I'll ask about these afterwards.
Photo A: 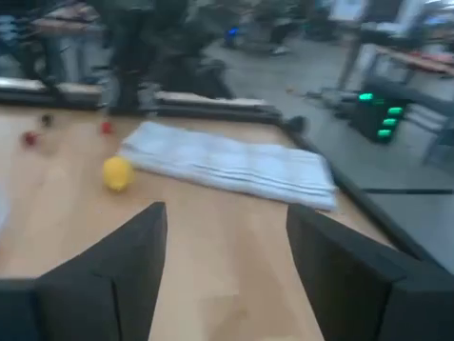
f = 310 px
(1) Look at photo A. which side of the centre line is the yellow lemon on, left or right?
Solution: Left
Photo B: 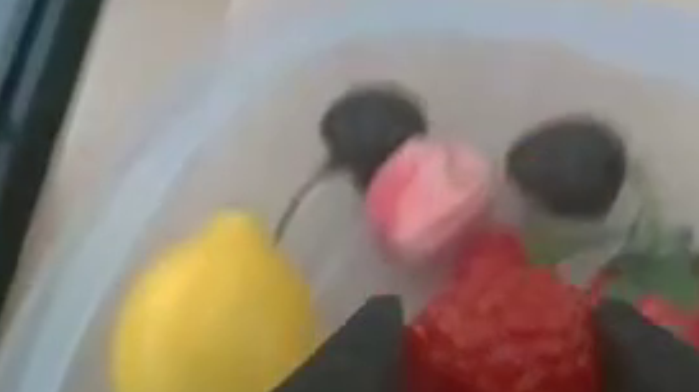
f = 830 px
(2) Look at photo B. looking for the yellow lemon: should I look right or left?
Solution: Left
